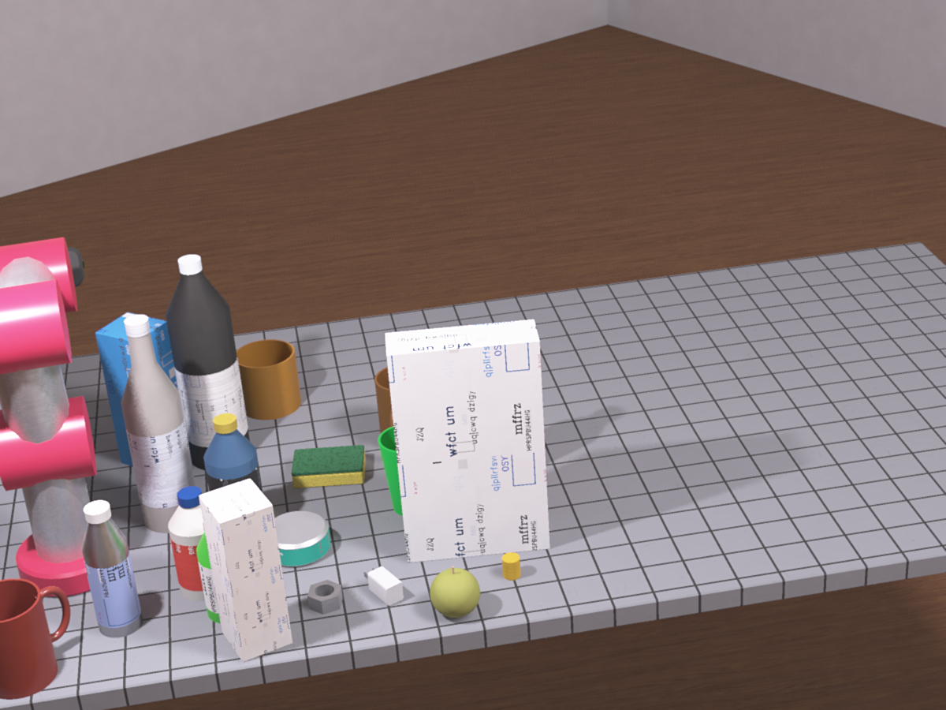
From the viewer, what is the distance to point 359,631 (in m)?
1.915

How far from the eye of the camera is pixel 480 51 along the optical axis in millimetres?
6021

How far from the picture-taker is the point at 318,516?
2078 millimetres

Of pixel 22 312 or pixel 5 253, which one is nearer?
pixel 22 312

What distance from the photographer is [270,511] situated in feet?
5.944

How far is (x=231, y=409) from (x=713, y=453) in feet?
2.220

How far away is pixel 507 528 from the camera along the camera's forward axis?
202.1 centimetres

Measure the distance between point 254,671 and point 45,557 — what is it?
1.128 ft

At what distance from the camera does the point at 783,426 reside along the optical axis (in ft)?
7.447

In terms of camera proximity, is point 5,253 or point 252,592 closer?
point 252,592

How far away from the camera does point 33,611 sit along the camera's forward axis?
1.816 metres

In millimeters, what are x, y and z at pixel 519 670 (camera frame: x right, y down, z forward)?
(83, 569, 2864)

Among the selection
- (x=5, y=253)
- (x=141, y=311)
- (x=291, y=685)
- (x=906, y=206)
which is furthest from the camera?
(x=906, y=206)

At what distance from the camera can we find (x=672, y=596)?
1.936 metres

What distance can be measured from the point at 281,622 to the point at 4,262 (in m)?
0.615

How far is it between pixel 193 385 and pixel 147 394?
0.161 m

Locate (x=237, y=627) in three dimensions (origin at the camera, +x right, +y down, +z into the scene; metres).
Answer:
(-0.274, 0.318, 1.853)
